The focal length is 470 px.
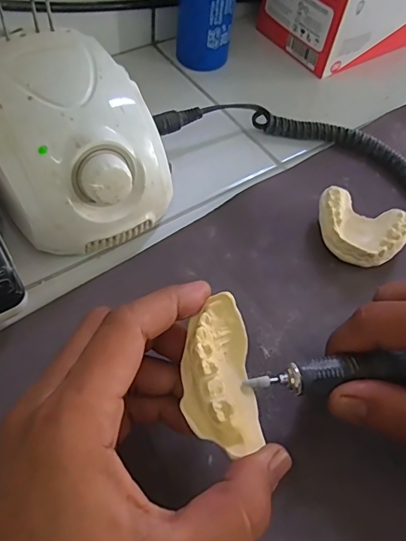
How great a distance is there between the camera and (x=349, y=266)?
0.317m

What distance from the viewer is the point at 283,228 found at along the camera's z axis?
1.083 ft

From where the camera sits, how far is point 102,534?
162mm

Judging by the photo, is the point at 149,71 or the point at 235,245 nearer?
the point at 235,245

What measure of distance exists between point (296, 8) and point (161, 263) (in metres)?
0.284

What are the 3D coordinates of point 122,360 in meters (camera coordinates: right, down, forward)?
(-0.031, 0.035, 0.186)

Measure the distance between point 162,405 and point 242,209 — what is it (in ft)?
0.524

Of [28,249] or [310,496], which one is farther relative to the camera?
[28,249]

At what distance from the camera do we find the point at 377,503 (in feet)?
0.797

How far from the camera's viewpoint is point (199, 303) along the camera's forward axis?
0.221 m

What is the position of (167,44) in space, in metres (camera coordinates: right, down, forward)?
(-0.035, -0.222, 0.443)

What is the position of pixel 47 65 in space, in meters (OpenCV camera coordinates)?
(-0.096, -0.127, 0.280)

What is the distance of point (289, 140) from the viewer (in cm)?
38.1

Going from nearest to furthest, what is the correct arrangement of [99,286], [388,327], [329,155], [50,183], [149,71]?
[388,327]
[50,183]
[99,286]
[329,155]
[149,71]

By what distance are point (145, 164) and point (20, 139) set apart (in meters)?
0.074

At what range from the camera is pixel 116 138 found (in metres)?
0.272

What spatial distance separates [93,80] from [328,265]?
7.61 inches

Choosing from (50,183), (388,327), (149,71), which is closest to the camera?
(388,327)

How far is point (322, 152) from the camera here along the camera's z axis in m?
0.379

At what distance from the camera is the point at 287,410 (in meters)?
0.261

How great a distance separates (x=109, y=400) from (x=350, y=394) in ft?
0.377

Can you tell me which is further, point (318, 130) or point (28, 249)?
point (318, 130)

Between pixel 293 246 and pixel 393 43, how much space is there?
0.285m
